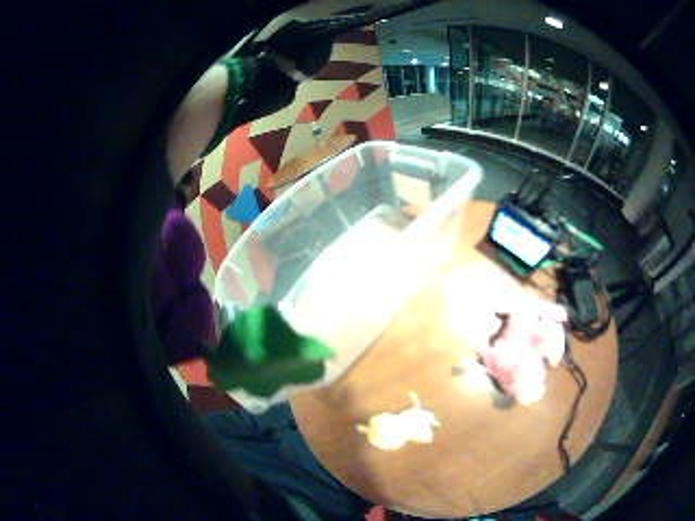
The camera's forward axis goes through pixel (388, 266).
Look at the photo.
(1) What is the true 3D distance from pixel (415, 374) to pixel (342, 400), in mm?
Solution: Around 139 millimetres.
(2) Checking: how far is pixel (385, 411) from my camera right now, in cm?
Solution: Maybe 21.0 centimetres.
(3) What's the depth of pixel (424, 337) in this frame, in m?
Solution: Its depth is about 0.256 metres.
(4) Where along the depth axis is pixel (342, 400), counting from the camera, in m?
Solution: The depth is 0.227 metres.
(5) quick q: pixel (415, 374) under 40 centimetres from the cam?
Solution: yes
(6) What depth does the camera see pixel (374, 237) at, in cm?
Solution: Somewhere near 31.9 centimetres.
